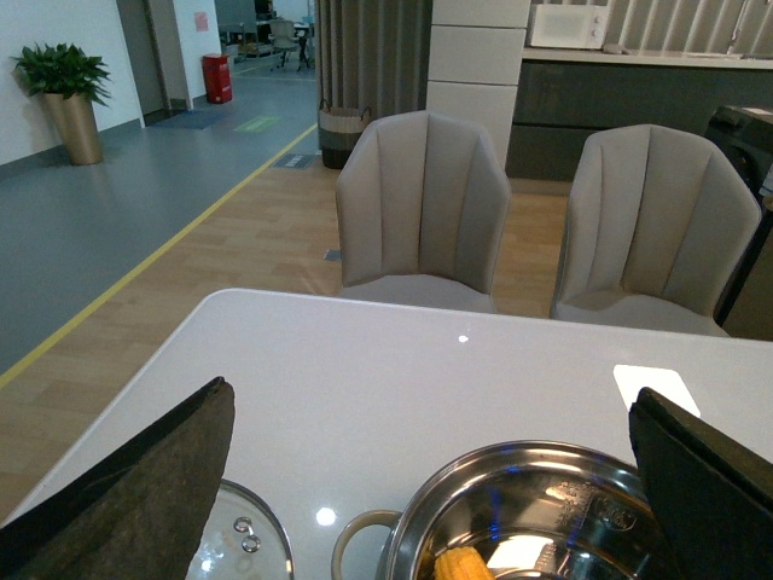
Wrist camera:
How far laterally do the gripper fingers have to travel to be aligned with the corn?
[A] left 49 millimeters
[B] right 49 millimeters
B
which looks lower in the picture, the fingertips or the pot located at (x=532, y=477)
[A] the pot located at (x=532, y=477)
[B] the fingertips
A
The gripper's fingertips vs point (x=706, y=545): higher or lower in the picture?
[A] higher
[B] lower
A
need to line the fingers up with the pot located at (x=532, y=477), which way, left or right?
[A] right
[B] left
A
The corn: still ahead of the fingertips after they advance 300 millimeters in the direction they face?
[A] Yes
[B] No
B
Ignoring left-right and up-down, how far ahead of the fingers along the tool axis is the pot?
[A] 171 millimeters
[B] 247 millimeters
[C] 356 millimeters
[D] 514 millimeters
A
